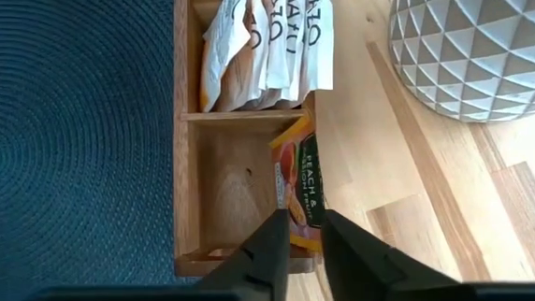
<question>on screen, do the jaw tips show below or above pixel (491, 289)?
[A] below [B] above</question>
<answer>B</answer>
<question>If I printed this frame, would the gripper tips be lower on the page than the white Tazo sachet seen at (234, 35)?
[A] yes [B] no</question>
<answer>A</answer>
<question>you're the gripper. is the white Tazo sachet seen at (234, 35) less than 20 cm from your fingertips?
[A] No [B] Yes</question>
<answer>B</answer>
